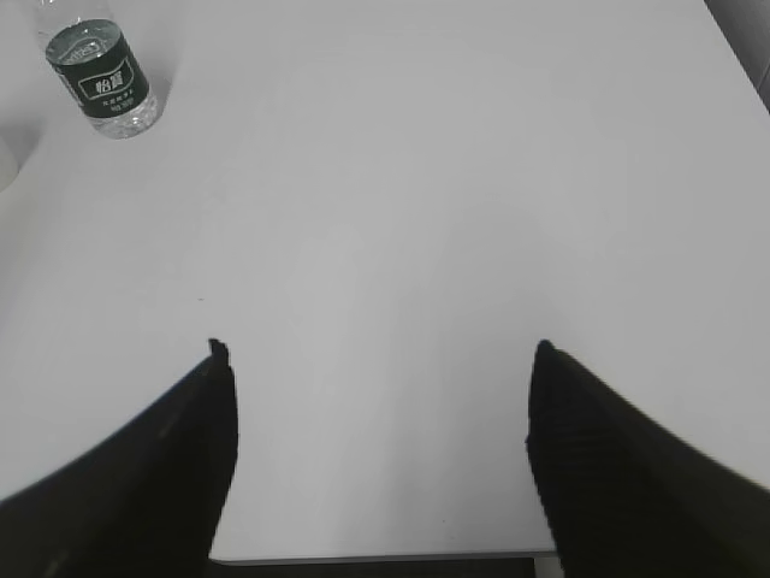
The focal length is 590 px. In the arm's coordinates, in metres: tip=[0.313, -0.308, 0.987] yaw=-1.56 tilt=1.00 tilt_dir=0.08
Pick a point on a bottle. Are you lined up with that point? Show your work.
Bottle: pixel (81, 39)
Where the gripper would land if lowered vertically: (417, 548)
Offset right in the image ≈ -0.237 m
Offset up in the image ≈ 0.349 m
Image right, in the arm's axes = (cos(yaw), sin(yaw)) = (cos(-1.56), sin(-1.56)) = (0.011, -1.000)
Image up, in the arm's axes = (-sin(yaw), cos(yaw)) = (1.000, 0.011)
Move = offset right * image right + offset up * image up = -0.237 * (0.011, -1.000) + 0.349 * (1.000, 0.011) = (0.346, 0.241) m
Goal = tip + move = (0.313, -0.308) + (0.346, 0.241) = (0.659, -0.067) m
Length of the move = sqrt(0.346^2 + 0.241^2) = 0.422 m
Lined up (within 0.02 m)? 0.422 >= 0.02, so no
